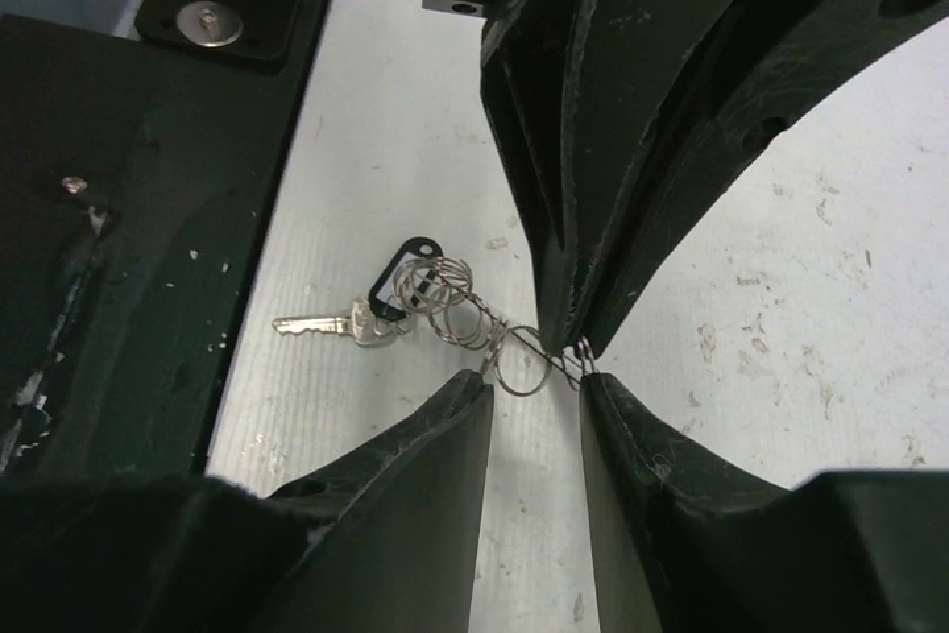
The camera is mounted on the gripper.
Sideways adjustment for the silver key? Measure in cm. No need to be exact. 8 cm left
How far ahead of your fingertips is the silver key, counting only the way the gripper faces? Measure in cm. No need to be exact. ~8 cm
